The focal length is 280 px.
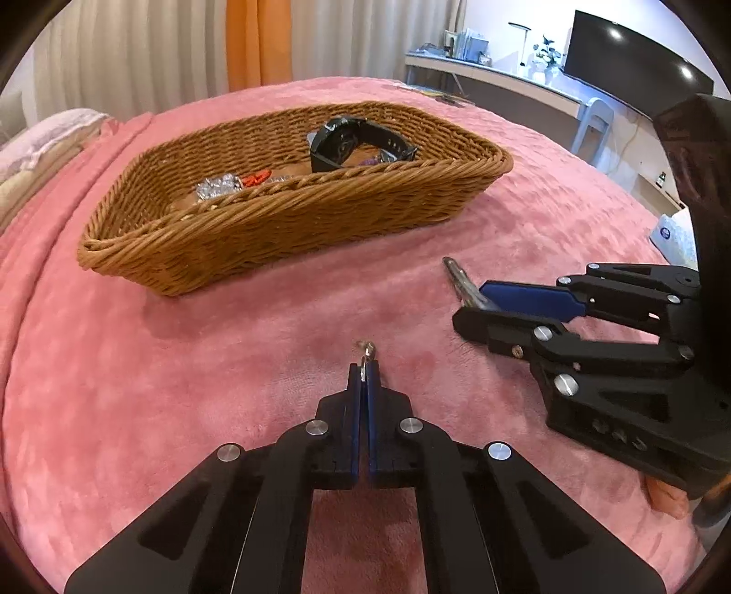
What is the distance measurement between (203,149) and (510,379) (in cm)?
29.9

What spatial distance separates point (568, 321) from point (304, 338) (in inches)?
5.22

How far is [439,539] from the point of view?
41 millimetres

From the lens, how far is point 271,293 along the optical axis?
0.494 ft

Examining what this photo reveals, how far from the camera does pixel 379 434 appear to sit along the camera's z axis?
0.079 metres

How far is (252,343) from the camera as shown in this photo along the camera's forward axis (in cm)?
12.9

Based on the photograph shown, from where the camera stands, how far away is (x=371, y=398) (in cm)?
9.6

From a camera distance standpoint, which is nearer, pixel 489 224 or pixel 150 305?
pixel 150 305

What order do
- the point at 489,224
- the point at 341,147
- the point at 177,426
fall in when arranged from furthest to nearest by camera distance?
the point at 489,224
the point at 341,147
the point at 177,426

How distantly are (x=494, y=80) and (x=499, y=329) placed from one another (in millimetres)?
1668

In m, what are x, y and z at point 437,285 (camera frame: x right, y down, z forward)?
(0.042, -0.010, 0.161)

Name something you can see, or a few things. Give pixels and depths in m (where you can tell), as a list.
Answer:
- dark monitor [635, 60]
- hair clip [457, 276]: 0.155 m
- tissue pack [672, 233]
- black watch [340, 144]: 0.178 m
- brown wicker basket [292, 224]: 0.140 m
- pink fleece blanket [228, 365]: 0.120 m

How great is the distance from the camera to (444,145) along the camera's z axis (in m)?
0.220

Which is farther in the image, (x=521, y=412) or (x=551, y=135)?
(x=551, y=135)

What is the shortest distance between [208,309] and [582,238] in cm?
32.7

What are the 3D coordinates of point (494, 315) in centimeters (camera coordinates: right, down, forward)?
(5.7, 0.6, 11.6)

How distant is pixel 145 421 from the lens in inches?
3.71

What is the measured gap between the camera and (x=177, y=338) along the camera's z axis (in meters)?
0.126
